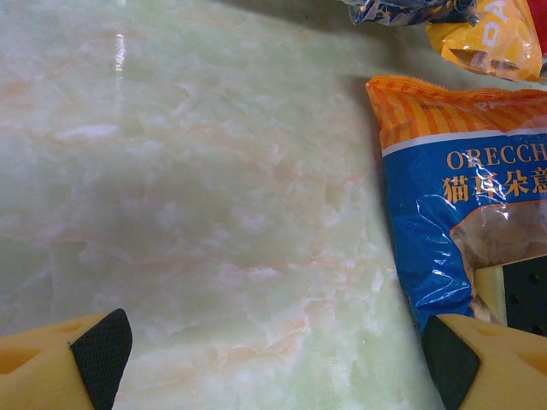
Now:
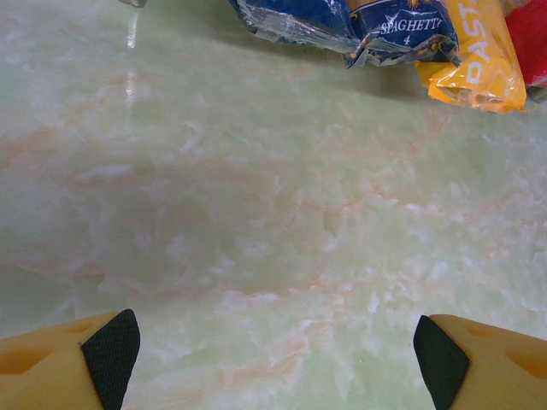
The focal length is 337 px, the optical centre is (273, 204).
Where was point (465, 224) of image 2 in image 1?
hidden
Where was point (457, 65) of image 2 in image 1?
[474, 23]
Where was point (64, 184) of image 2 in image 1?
[42, 143]
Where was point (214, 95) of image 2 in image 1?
[210, 56]
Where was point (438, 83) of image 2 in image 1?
[452, 45]
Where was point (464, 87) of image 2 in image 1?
[479, 50]
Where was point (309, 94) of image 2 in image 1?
[311, 62]
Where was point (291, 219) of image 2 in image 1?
[291, 190]
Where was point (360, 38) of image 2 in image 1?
out of view
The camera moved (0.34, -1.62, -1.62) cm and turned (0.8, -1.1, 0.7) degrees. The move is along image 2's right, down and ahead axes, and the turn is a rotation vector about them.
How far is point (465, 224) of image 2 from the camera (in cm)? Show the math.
Match in image 1: hidden, so can't triangulate
Depth by eye ≈ 29.9 cm
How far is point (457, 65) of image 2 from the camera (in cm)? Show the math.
Match in image 1: (474, 23)
Lens distortion: small
Without the rotation = (474, 23) rotated by (-0.8, 1.1, -0.7) degrees = (479, 24)
Parallax in y = 24 - 65 = -41 px
Pixels from centre = 24 - 204 = -180 px
Depth = (focal length * move down - pixels from centre * move ahead) / parallax = (337 * (-1.62) - (-180) * (-1.62)) / (-41) = (-545.94 - 291.6) / (-41) = -837.54 / (-41) = 20.4 cm
